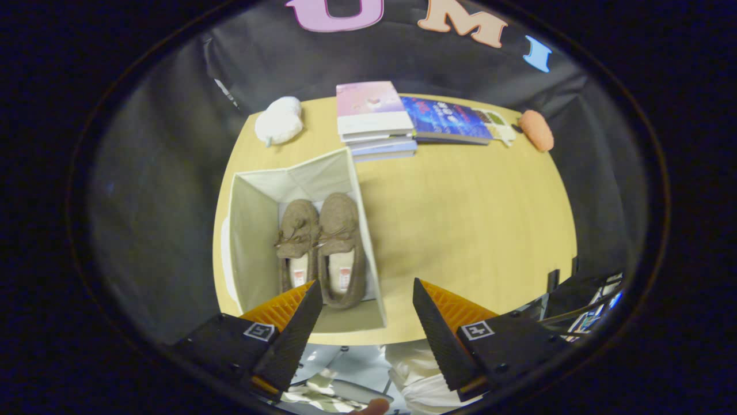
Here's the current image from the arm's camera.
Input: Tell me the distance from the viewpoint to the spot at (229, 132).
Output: Approx. 53.1 cm
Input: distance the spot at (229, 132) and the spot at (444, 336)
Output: Approx. 90.3 cm
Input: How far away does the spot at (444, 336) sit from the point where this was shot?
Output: Approx. 7.0 cm
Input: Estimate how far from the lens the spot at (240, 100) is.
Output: Approx. 46.5 cm
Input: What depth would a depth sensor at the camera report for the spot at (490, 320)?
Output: Approx. 6.6 cm
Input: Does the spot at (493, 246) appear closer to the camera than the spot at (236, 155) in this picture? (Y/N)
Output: Y
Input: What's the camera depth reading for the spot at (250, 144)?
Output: Approx. 45.1 cm
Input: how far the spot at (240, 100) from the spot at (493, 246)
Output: Approx. 100.1 cm
